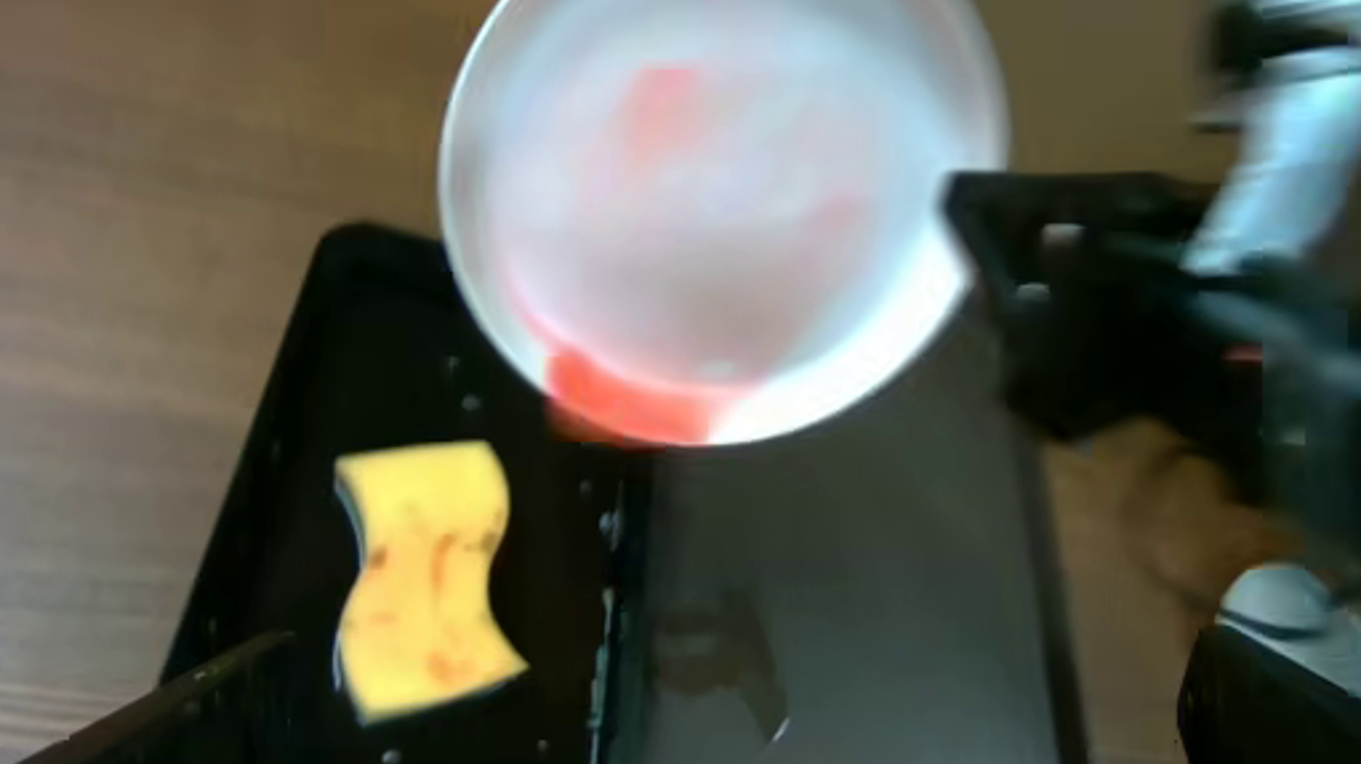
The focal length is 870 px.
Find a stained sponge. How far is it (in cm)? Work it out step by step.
Location: (427, 573)
Edges: (410, 445), (437, 705)
Apparent size = sqrt((437 - 410)^2 + (705 - 445)^2) = 261 px
Real size: about 11.6 cm
Distance from the camera = focal length * real size / apparent size = 870 * 11.6 / 261 = 38.7 cm
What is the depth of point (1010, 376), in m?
0.251
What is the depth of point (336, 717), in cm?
36.5
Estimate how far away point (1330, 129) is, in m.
0.209
